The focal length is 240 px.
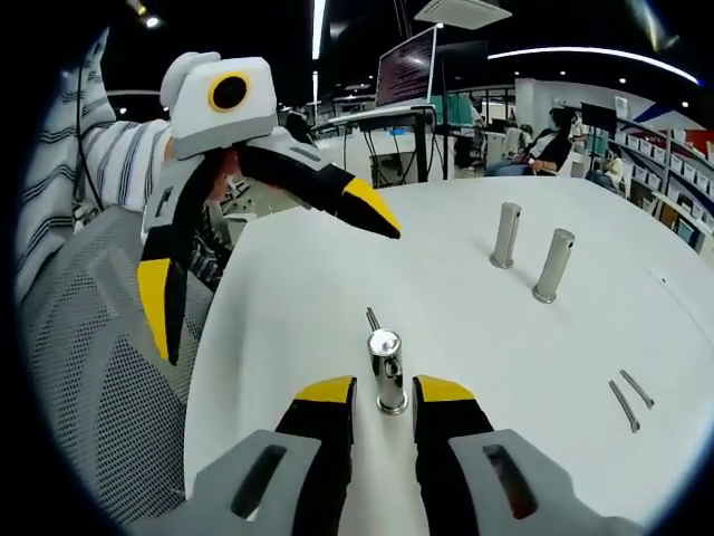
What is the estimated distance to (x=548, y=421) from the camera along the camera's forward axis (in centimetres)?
9.1

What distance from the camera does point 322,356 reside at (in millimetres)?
157

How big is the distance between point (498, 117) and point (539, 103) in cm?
120.4

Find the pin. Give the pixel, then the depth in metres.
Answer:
(387, 372), 0.090 metres

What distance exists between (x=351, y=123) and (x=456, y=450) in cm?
53.0

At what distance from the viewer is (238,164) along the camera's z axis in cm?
15.2

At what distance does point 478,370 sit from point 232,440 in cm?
16.6

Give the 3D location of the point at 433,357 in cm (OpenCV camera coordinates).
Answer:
(4.1, 5.6, 14.7)

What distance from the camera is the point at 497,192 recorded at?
0.412 metres

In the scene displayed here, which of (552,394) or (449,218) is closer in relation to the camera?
(552,394)

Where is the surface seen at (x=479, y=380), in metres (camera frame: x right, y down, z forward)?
(0.068, 0.067, 0.128)

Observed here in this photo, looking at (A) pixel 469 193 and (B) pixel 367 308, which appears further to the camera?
(A) pixel 469 193

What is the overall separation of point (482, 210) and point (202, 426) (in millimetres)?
427

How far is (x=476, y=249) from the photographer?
248 millimetres

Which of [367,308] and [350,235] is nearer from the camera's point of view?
[367,308]

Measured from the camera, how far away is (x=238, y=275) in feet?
0.849

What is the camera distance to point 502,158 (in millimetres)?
2967

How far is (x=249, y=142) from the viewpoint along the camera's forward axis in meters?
0.137
